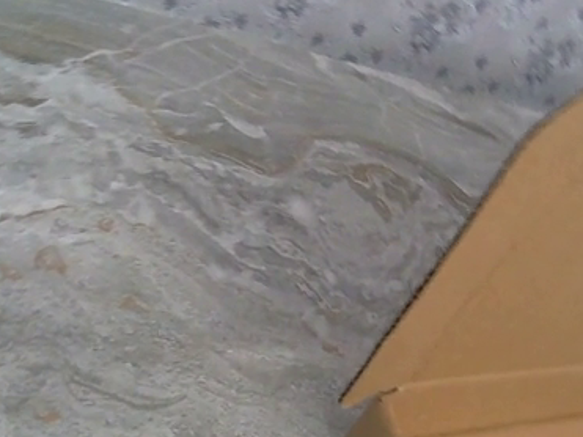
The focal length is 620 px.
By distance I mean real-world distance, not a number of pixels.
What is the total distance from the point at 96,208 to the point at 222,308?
8.2 cm

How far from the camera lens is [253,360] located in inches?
11.11

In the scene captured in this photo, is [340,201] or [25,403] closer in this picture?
[25,403]

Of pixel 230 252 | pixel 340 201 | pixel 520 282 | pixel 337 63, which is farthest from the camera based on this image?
pixel 337 63

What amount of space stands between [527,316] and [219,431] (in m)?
0.13

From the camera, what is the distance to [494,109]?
517 millimetres

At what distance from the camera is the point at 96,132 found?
34.4 centimetres

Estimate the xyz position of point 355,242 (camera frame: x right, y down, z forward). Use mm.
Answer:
(37, 14, 357)

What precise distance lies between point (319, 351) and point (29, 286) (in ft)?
0.45

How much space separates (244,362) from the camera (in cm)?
28.0

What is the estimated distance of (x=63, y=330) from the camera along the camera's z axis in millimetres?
260

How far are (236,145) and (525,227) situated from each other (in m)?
0.23

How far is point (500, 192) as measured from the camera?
14.9cm

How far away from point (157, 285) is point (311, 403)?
0.09 metres

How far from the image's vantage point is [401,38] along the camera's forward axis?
0.50m

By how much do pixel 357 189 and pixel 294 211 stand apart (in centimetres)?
5.3

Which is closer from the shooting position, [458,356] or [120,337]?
[458,356]

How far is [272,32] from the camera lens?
19.17 inches

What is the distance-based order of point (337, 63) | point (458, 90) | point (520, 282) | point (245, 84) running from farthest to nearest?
point (458, 90)
point (337, 63)
point (245, 84)
point (520, 282)

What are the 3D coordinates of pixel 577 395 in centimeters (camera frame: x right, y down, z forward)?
(14.2, 8.8, 29.8)

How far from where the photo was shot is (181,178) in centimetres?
34.3

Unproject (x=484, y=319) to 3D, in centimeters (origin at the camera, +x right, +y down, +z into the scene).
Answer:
(6.5, 3.4, 20.6)

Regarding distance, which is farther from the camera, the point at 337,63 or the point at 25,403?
the point at 337,63
